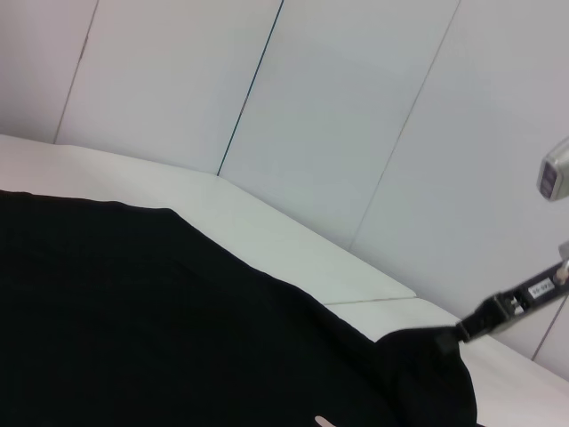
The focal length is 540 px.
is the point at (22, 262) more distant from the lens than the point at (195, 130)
Nope.
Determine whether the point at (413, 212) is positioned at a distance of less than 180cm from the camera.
Yep.
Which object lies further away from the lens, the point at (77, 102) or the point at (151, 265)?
The point at (77, 102).
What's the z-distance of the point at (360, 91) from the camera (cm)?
104.0cm.
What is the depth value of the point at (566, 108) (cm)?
84.4cm.
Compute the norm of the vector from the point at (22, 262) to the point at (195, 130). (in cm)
69.4cm.
